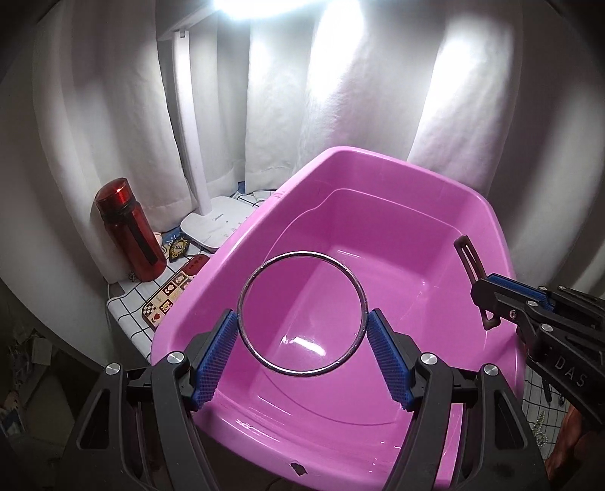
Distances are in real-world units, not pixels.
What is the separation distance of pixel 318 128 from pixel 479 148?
234 mm

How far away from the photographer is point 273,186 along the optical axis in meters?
0.530

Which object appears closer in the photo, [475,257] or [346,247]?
[475,257]

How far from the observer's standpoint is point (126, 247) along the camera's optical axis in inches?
11.51

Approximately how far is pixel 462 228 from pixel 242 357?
34.2cm

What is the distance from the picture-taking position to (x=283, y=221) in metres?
0.229

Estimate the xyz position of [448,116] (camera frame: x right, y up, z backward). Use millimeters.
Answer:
(192, 181, -224)

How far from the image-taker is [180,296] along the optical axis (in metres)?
0.136

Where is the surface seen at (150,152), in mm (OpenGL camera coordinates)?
(-266, 174, -311)

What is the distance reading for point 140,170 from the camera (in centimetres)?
33.1

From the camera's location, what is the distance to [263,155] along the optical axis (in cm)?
46.1

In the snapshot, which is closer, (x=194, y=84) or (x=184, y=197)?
(x=194, y=84)

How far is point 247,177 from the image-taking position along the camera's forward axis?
495mm

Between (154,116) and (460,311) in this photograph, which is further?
(154,116)

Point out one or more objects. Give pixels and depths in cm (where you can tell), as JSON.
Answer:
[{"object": "thin round metal bangle", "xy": [302, 314]}, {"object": "glossy pink plastic tub", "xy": [488, 211], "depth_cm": 22.7}]

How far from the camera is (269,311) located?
0.262 metres

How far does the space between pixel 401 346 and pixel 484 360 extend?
15.1cm

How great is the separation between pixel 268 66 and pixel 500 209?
0.488 metres
